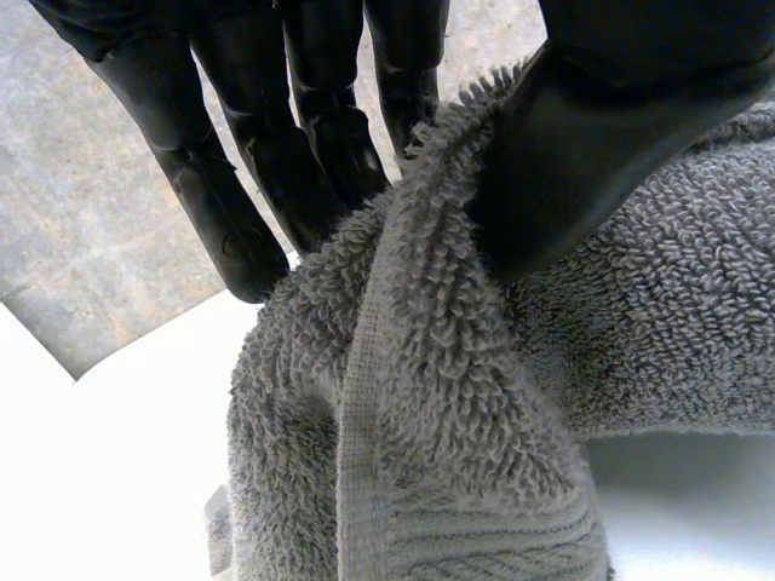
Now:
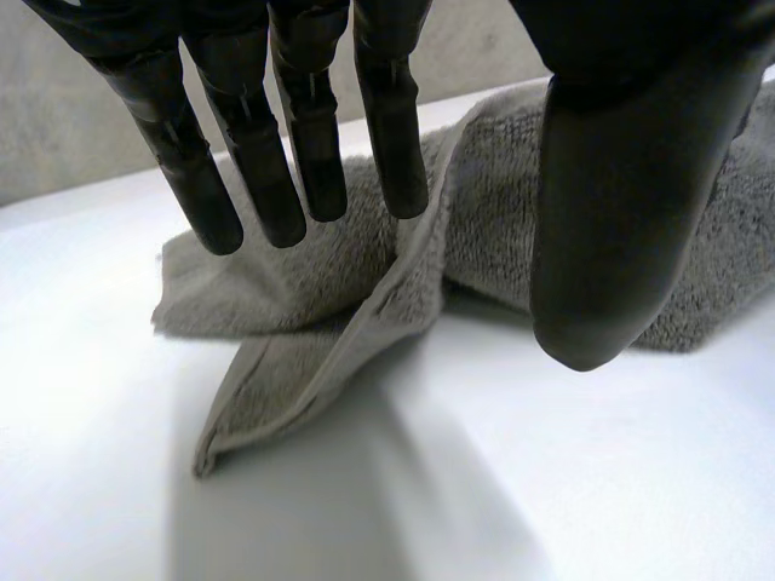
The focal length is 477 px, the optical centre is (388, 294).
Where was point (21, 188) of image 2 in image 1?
[102, 346]
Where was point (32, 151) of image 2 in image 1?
[105, 310]
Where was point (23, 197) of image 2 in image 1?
[105, 355]
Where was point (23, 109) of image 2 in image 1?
[91, 274]
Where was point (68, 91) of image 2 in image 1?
[126, 246]
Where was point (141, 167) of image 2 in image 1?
[204, 297]
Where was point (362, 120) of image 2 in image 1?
hidden
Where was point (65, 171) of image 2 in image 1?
[137, 320]
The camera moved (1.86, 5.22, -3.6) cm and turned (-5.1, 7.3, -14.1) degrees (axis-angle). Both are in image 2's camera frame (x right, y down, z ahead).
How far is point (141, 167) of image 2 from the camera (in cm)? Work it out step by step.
Match in image 1: (204, 297)
Lens distortion: small
Without the rotation = (204, 297) rotated by (5.1, -7.3, 14.1) degrees = (140, 198)
Shift in y = 198 - 167 = 31 px
Pixels from centre = 198 - 294 = -96 px
Depth = (focal length * move down - pixels from centre * move ahead) / shift = (477 * 5.22 - (-96) * (-3.6)) / 31 = (2489.94 - 345.6) / 31 = 2144.34 / 31 = 69.2 cm
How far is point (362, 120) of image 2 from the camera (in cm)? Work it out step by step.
Match in image 1: hidden, so can't triangulate
Estimated depth ~ 73.9 cm
